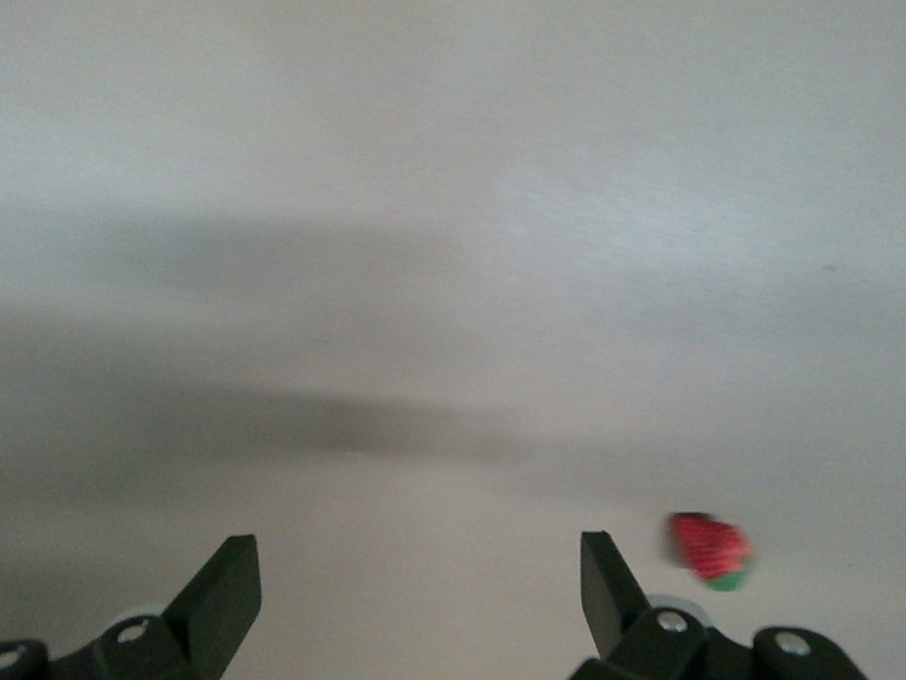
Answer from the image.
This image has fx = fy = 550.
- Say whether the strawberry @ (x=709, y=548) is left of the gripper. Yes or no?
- No.
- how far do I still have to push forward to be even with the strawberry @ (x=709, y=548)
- 9.4 centimetres.
